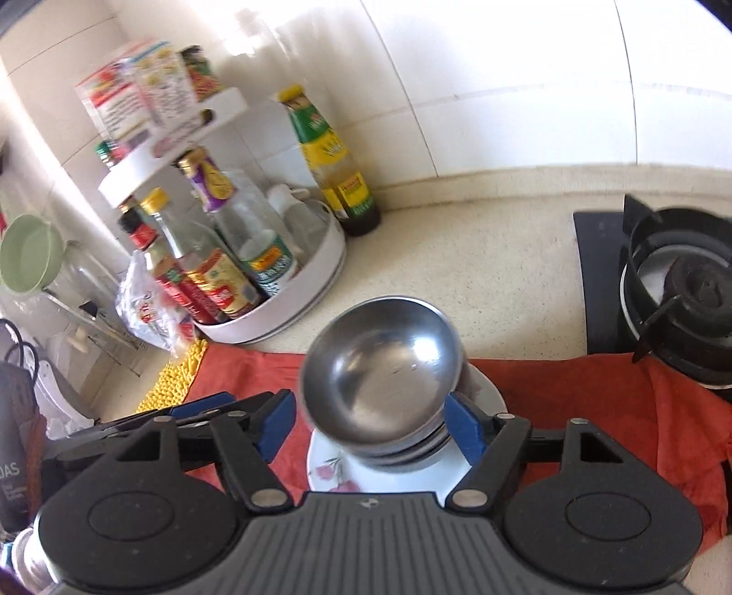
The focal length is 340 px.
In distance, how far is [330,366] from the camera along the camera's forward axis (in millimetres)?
249

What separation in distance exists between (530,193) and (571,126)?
0.129 meters

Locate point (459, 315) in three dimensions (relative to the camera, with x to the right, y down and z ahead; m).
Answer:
(0.101, -0.001, 0.374)

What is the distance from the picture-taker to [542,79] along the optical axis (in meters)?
0.323

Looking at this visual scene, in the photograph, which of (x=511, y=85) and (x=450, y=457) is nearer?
(x=450, y=457)

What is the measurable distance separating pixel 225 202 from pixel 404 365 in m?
0.282

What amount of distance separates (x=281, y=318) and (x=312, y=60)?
15.48 inches

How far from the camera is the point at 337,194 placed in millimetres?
501

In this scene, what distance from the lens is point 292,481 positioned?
0.315 meters

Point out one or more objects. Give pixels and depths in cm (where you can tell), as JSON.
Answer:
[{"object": "gas hob", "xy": [682, 306]}, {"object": "yellow mat", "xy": [174, 375], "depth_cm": 49.9}, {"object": "bowls", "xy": [384, 371], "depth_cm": 24.4}, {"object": "plate", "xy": [339, 467], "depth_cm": 27.8}]

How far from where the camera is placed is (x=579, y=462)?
0.062 m

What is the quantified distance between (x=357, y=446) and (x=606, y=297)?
0.291 meters

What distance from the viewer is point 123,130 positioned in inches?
10.57

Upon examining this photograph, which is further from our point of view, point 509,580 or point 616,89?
point 616,89

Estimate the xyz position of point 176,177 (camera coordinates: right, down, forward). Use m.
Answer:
(-0.346, -0.251, 0.509)

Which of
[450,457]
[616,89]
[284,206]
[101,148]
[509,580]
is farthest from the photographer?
[284,206]

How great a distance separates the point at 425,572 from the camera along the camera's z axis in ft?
0.128

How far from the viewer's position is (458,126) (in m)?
0.429
